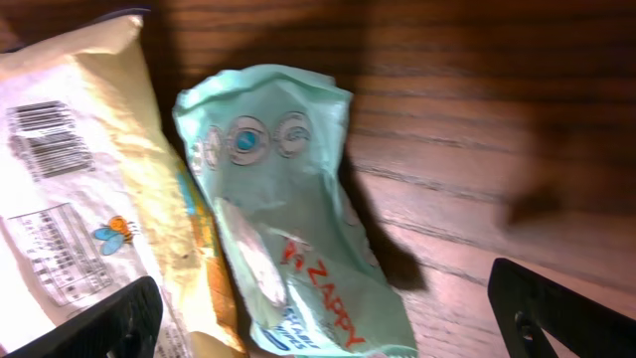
<question>Direction check: does moving the yellow snack bag @ (106, 223) to the teal packet @ (261, 118) mean going left or right in the image?
(a) left
(b) right</question>
<answer>b</answer>
<question>Looking at the frame, which way is the teal packet @ (261, 118) from the yellow snack bag @ (106, 223), up or down?
(a) up
(b) down</question>
<answer>a</answer>
<question>would the gripper's fingertips end up beyond the teal packet @ (261, 118) after going 0.01 m forward?
(a) No
(b) Yes</question>
<answer>a</answer>
